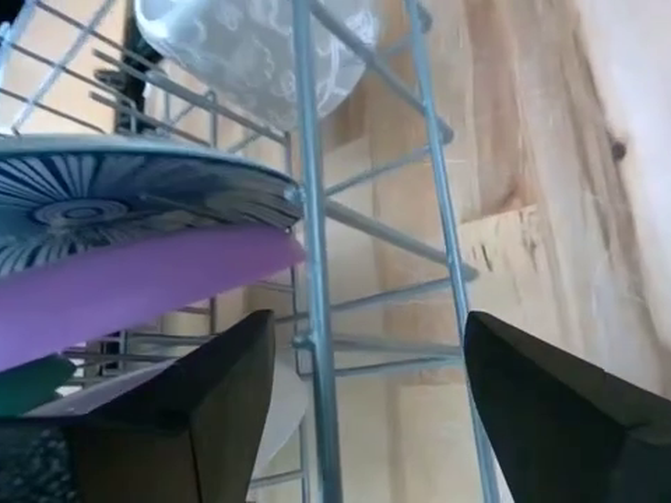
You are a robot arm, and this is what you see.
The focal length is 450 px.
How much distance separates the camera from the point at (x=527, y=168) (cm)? 22.5 cm.
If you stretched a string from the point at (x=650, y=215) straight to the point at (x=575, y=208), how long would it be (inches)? I get 1.1 in.
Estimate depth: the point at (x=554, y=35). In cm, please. The camera is 22.9 cm from the point at (x=554, y=35).
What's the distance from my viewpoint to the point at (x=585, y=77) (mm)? Its depth is about 216 mm.
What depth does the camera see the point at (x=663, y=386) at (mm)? It's about 177 mm away.
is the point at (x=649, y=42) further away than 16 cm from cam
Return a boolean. true
